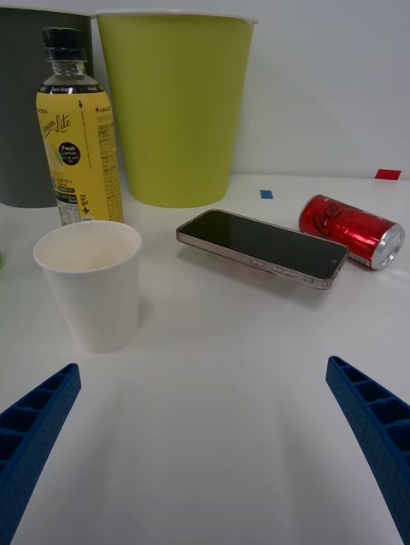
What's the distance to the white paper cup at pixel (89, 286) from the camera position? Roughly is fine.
21 cm.
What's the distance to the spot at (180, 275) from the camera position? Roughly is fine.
35 cm.
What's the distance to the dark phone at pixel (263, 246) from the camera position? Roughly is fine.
32 cm.
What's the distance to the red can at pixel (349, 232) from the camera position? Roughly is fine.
36 cm.
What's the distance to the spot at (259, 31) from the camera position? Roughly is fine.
50 cm.
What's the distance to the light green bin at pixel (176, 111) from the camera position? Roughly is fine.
41 cm.
